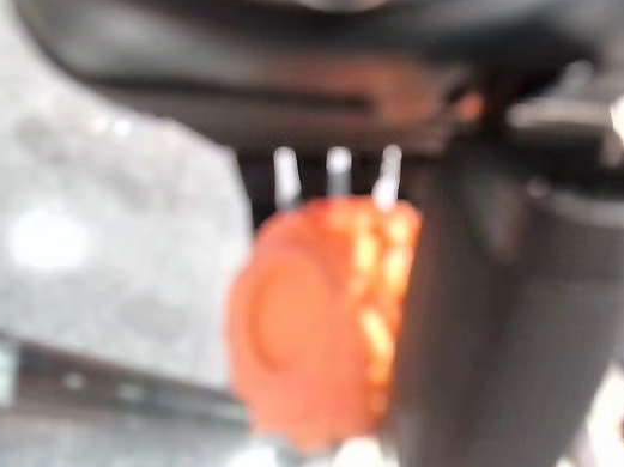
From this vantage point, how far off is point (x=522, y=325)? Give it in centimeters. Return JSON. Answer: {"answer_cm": 5.1}
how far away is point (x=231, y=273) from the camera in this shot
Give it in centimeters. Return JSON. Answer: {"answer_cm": 75.6}
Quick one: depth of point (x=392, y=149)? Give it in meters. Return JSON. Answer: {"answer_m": 0.082}
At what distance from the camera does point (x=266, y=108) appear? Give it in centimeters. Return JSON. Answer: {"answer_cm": 6.3}
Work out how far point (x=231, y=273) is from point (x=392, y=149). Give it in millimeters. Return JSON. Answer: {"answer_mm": 705}
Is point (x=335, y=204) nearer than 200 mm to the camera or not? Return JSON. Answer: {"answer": true}
